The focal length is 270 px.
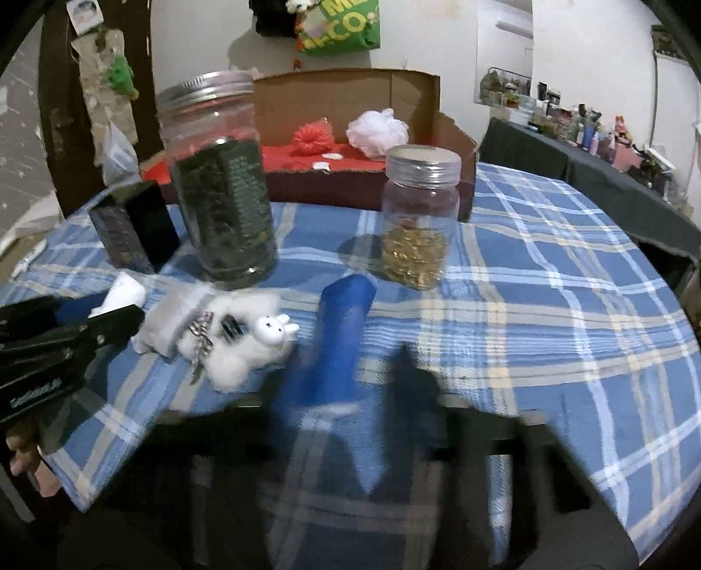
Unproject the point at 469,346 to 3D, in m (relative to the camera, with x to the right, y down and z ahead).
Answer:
(0.062, 0.034, 0.126)

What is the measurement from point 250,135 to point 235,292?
9.4 cm

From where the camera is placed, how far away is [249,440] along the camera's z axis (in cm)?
6.7

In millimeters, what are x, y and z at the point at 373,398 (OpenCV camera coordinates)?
(11, 51, 109)

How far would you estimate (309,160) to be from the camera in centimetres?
35.9

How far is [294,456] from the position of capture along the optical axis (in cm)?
8.8

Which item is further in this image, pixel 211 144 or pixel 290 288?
pixel 290 288

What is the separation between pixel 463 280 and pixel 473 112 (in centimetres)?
124.8

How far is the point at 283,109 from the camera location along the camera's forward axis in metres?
0.40

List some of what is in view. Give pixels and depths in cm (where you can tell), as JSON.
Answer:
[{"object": "cluttered dark counter", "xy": [614, 176]}, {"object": "green jar", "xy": [224, 193], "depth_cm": 12.6}, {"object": "cardboard box", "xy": [351, 101], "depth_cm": 37.9}]

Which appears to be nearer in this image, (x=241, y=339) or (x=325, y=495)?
(x=325, y=495)

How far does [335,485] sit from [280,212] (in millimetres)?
205

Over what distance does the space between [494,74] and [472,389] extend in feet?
4.52

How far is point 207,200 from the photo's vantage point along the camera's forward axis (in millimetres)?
125

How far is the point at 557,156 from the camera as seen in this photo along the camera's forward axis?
0.52m

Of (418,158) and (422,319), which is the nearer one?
(418,158)

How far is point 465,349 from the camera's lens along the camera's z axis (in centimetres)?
12.5

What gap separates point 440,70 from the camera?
0.89 metres
